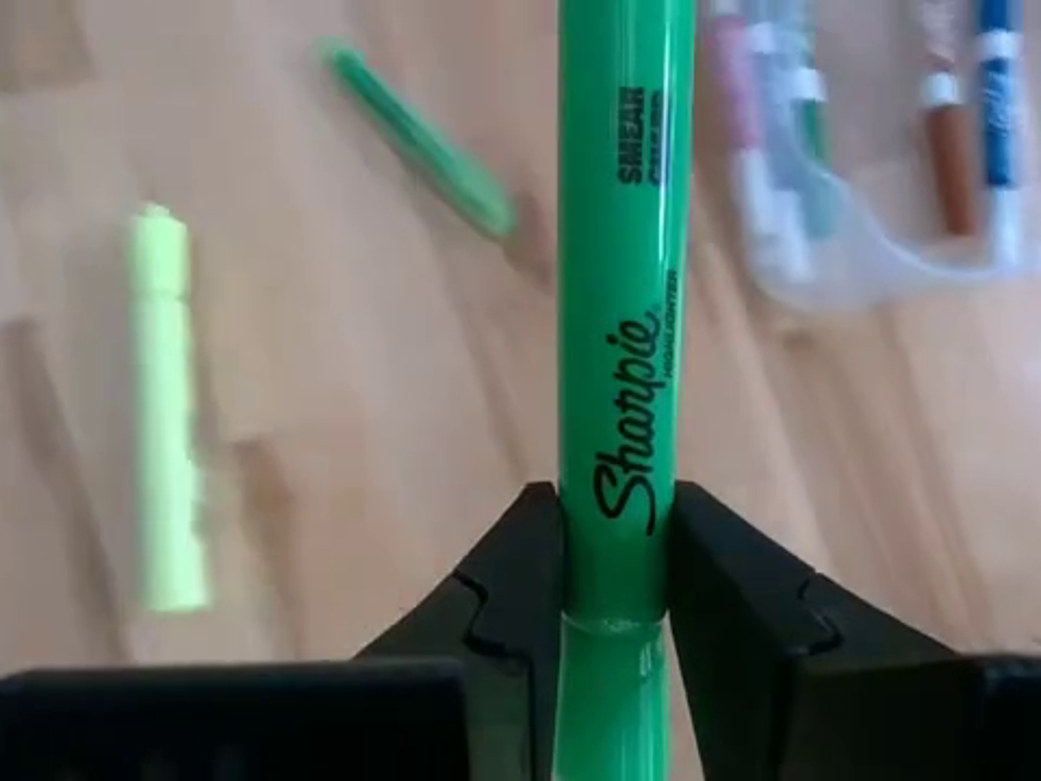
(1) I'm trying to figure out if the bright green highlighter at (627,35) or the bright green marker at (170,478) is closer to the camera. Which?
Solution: the bright green highlighter
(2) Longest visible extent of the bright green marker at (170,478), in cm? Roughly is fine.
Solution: 12 cm
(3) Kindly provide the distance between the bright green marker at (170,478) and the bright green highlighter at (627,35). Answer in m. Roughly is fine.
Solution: 0.18 m
